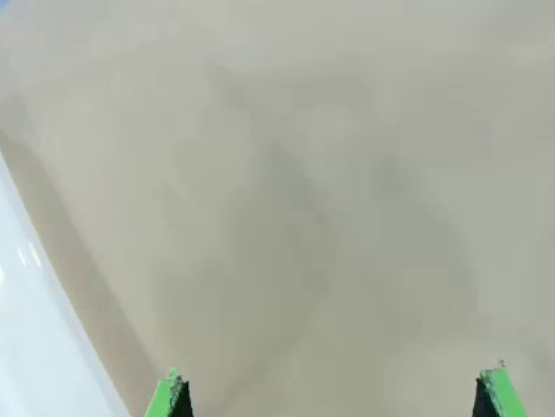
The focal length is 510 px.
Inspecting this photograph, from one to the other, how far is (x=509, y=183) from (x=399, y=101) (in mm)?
70

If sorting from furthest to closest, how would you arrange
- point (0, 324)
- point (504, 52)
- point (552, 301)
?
point (504, 52)
point (552, 301)
point (0, 324)

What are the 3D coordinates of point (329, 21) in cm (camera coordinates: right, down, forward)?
(2.7, -10.5, 27.1)

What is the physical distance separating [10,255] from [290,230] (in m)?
0.15

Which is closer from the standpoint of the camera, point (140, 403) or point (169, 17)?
point (140, 403)

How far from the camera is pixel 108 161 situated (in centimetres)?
28.6

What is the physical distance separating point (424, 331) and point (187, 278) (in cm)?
12.3

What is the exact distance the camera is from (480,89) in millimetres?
245

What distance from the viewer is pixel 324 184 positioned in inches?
10.00

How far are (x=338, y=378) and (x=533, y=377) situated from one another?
0.317 ft

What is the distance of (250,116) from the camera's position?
27.0 cm

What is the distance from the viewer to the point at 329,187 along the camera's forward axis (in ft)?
0.83

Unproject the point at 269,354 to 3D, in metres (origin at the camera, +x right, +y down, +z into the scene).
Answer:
(-0.005, 0.072, 0.244)

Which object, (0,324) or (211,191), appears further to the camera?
(211,191)

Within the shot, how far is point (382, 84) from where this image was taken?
0.26 metres

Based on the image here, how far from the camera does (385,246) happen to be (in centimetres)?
24.1

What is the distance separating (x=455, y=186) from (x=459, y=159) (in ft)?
0.05

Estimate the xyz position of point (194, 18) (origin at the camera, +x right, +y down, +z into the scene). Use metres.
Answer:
(-0.052, -0.115, 0.292)

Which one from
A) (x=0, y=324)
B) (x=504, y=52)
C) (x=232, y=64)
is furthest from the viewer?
(x=232, y=64)

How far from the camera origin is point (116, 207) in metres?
0.28

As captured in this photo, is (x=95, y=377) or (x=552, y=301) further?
(x=95, y=377)

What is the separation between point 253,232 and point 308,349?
0.214 feet

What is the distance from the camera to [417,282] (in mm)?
234
